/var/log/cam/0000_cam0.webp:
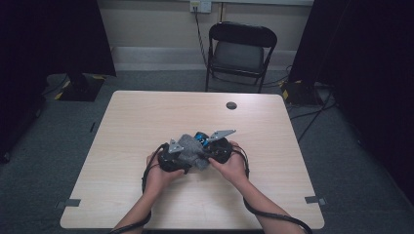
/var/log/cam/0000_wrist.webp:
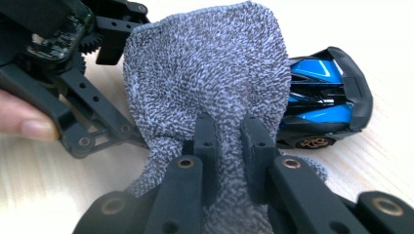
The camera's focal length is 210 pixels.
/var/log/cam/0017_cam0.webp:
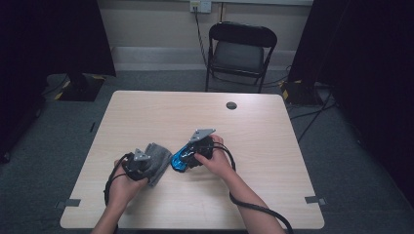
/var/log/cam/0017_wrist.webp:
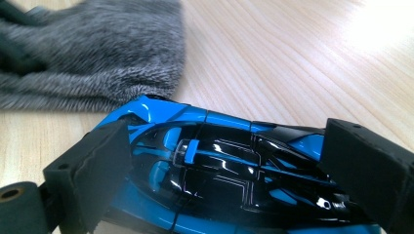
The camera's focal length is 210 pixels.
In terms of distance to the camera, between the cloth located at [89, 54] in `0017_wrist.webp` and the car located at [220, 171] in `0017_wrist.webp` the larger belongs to the cloth.
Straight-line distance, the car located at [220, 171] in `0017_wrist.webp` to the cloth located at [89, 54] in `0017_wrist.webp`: 12cm.
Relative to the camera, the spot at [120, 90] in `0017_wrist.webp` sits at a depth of 14cm.
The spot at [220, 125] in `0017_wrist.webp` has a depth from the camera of 11cm.
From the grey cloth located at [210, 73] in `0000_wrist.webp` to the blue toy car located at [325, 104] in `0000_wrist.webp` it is 8cm.
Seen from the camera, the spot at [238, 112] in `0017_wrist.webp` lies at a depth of 15cm.
